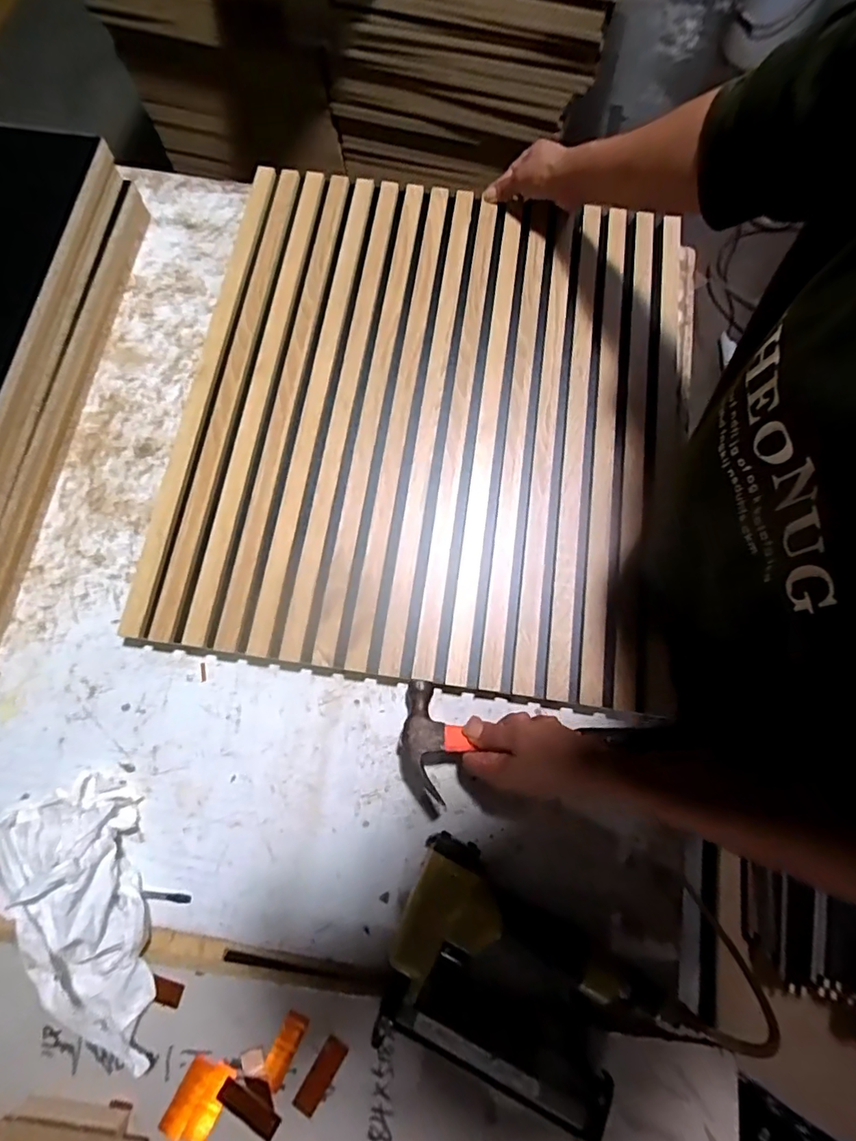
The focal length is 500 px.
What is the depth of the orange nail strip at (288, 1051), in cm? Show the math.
Opposite edges: (302, 1014), (269, 1088)
Actual span ~ 6.3 cm
Span in pixels = sqrt((302 - 269)**2 + (1088 - 1014)**2) = 81 px
Depth = focal length * actual span / span in pixels = 500 * 6.3 / 81 = 38.9 cm
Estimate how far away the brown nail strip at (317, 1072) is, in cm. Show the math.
Opposite edges: (340, 1040), (301, 1113)
Actual span ~ 6.5 cm
Span in pixels = sqrt((340 - 301)**2 + (1113 - 1040)**2) = 83 px
Depth = focal length * actual span / span in pixels = 500 * 6.5 / 83 = 39.2 cm
